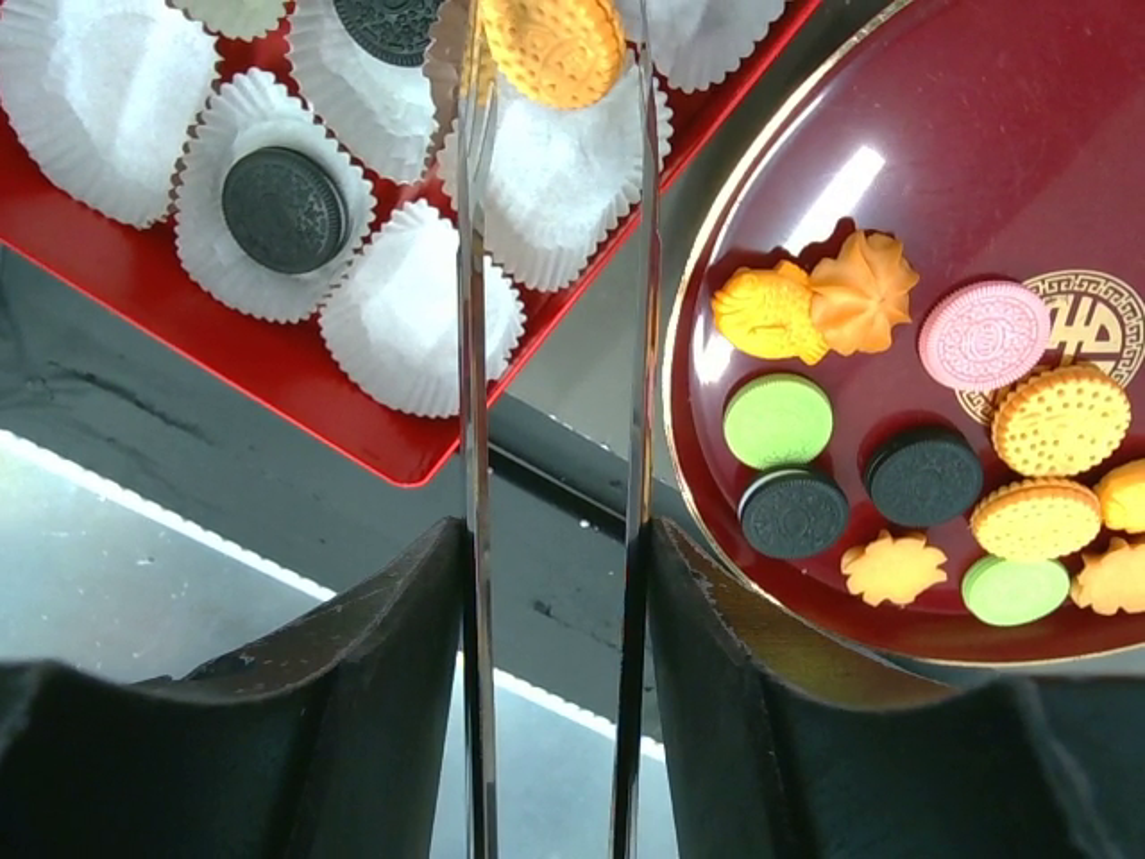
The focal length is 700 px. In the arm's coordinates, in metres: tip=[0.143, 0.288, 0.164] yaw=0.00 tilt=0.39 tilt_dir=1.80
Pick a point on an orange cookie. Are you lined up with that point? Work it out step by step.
Orange cookie: pixel (1034, 519)
Spot straight below the gripper: (594, 304)
Offset right in the picture ≈ 0.189 m
Offset up in the picture ≈ -0.080 m
Picture right, in the arm's axes = (cos(yaw), sin(yaw)) = (cos(0.00), sin(0.00)) = (1.000, 0.000)
Picture up, in the arm's axes = (-sin(yaw), cos(yaw)) = (0.000, 1.000)
Move = offset right · picture right + offset up · picture up = 0.189 · (1.000, 0.000) + (-0.080) · (0.000, 1.000) = (0.189, -0.080) m
Goal = tip + move = (0.143, 0.288) + (0.189, -0.080) = (0.332, 0.208) m
Distance to move = √(0.189² + (-0.080)²) = 0.205 m
Lined up (within 0.02 m)? 0.205 ≥ 0.02, so no
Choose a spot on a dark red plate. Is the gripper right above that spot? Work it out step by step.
Dark red plate: pixel (972, 129)
Spot straight below the gripper: (594, 304)
Offset right in the picture ≈ 0.127 m
Offset up in the picture ≈ 0.069 m
Picture right, in the arm's axes = (cos(yaw), sin(yaw)) = (cos(0.00), sin(0.00)) = (1.000, 0.000)
Picture up, in the arm's axes = (-sin(yaw), cos(yaw)) = (0.000, 1.000)
Move = offset right · picture right + offset up · picture up = 0.127 · (1.000, 0.000) + 0.069 · (0.000, 1.000) = (0.127, 0.069) m
Goal = tip + move = (0.143, 0.288) + (0.127, 0.069) = (0.270, 0.357) m
Distance to move = √(0.127² + 0.069²) = 0.145 m
Lined up (within 0.02 m)? 0.145 ≥ 0.02, so no
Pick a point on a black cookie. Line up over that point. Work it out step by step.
Black cookie: pixel (283, 206)
Spot straight below the gripper: (594, 304)
Offset right in the picture ≈ -0.115 m
Offset up in the picture ≈ 0.039 m
Picture right, in the arm's axes = (cos(yaw), sin(yaw)) = (cos(0.00), sin(0.00)) = (1.000, 0.000)
Picture up, in the arm's axes = (-sin(yaw), cos(yaw)) = (0.000, 1.000)
Move = offset right · picture right + offset up · picture up = -0.115 · (1.000, 0.000) + 0.039 · (0.000, 1.000) = (-0.115, 0.039) m
Goal = tip + move = (0.143, 0.288) + (-0.115, 0.039) = (0.028, 0.327) m
Distance to move = √((-0.115)² + 0.039²) = 0.121 m
Lined up before moving (within 0.02 m)? 0.121 ≥ 0.02, so no
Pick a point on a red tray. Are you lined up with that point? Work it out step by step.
Red tray: pixel (279, 365)
Spot straight below the gripper: (594, 304)
Offset right in the picture ≈ -0.117 m
Offset up in the picture ≈ -0.016 m
Picture right, in the arm's axes = (cos(yaw), sin(yaw)) = (cos(0.00), sin(0.00)) = (1.000, 0.000)
Picture up, in the arm's axes = (-sin(yaw), cos(yaw)) = (0.000, 1.000)
Move = offset right · picture right + offset up · picture up = -0.117 · (1.000, 0.000) + (-0.016) · (0.000, 1.000) = (-0.117, -0.016) m
Goal = tip + move = (0.143, 0.288) + (-0.117, -0.016) = (0.026, 0.272) m
Distance to move = √((-0.117)² + (-0.016)²) = 0.118 m
Lined up (within 0.02 m)? 0.118 ≥ 0.02, so no
